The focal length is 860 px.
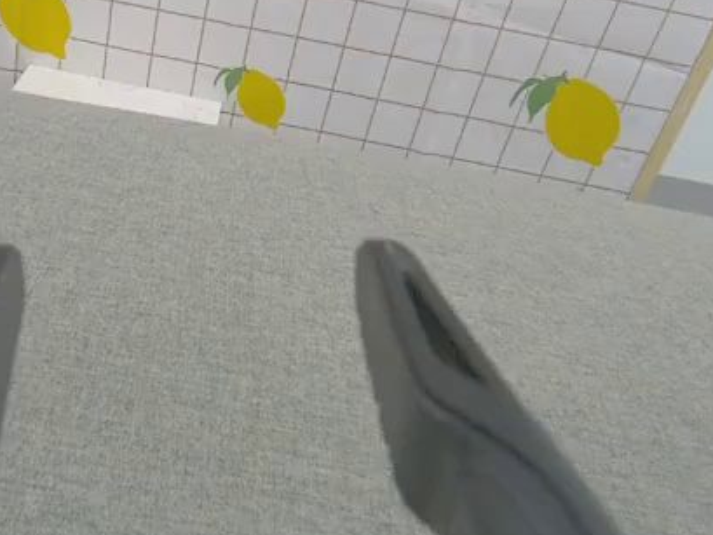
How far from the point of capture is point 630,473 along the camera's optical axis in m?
0.269

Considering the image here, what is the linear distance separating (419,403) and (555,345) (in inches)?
9.02

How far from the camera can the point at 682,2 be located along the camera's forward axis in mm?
882

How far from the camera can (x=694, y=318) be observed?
0.355 m

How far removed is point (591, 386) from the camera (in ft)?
0.980

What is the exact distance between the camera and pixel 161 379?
0.243 m

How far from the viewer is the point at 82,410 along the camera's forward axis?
0.226 metres

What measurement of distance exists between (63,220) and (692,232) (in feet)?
0.944

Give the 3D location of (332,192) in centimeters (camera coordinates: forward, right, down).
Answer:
(36.8, -1.2, -3.2)

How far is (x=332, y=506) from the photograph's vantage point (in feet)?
0.744

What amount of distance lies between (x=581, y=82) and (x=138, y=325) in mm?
750

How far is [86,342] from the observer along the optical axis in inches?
9.69

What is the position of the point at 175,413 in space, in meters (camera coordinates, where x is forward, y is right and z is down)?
(0.235, -0.050, 0.040)

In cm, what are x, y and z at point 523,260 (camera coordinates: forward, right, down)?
(36.0, 6.2, -0.4)

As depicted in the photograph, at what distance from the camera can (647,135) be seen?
96.2 centimetres

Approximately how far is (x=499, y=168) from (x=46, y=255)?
0.740m
